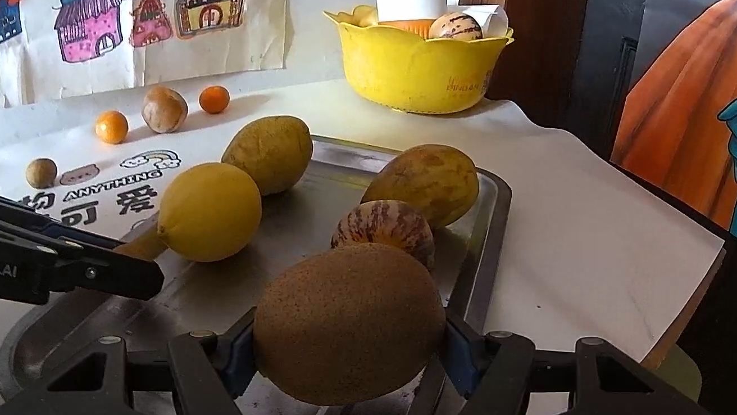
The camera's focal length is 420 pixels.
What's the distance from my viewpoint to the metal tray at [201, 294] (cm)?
Looks like 21.5 cm.
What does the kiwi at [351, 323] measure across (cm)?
It measures about 5.4 cm.
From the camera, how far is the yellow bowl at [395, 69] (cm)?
40.7 cm, roughly.
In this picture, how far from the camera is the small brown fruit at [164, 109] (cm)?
Its depth is about 36.9 cm.
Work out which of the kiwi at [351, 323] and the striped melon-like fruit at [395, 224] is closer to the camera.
The kiwi is closer.
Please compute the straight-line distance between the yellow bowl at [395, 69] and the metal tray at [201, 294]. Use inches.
approx 11.7 in
